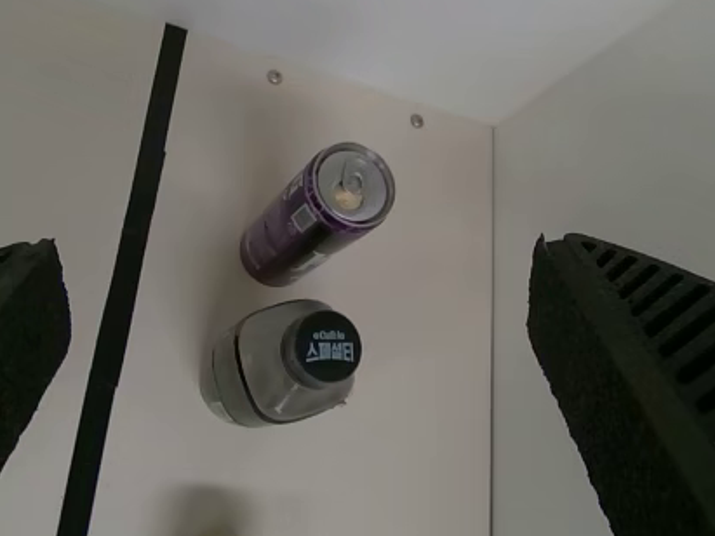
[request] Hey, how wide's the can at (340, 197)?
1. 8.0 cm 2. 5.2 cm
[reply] 2
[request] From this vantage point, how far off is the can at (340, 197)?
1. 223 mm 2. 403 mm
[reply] 2
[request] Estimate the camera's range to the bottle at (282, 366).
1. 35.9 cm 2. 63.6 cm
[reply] 1
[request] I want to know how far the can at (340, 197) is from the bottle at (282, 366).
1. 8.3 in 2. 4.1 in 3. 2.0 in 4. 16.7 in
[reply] 2
